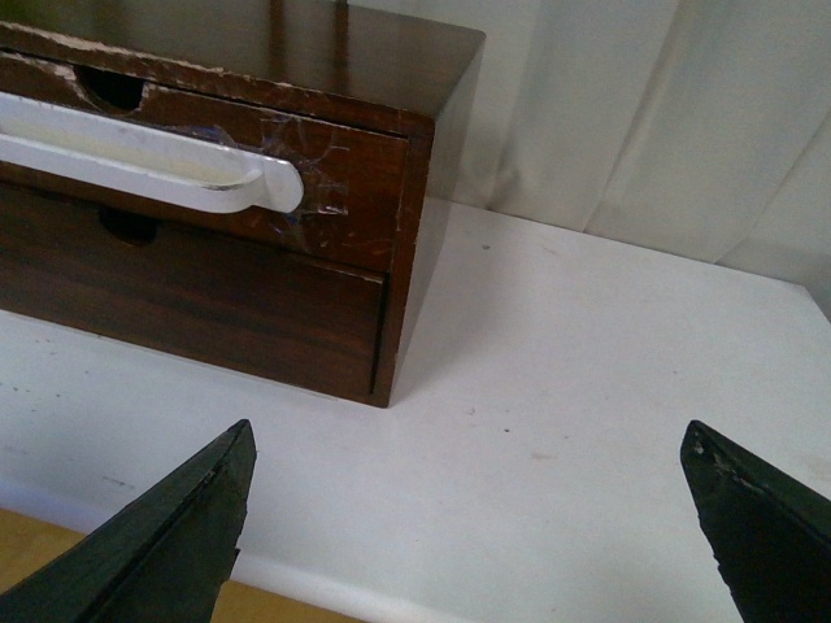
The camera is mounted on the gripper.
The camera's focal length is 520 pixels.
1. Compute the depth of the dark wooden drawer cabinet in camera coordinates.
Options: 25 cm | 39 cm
25 cm
